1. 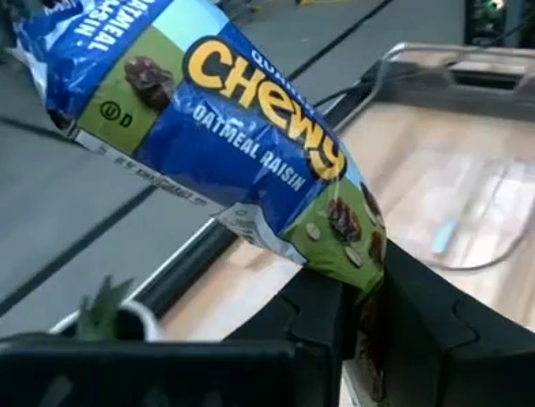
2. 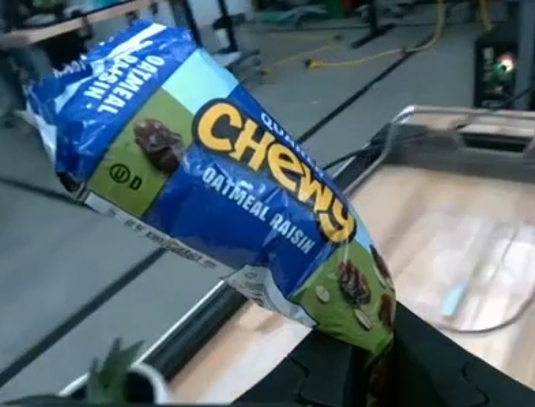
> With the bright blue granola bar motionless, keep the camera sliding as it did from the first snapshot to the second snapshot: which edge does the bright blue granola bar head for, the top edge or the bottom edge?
The bottom edge.
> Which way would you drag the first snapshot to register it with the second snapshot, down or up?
Down.
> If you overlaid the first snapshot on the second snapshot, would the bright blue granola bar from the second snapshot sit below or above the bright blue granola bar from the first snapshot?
Below.
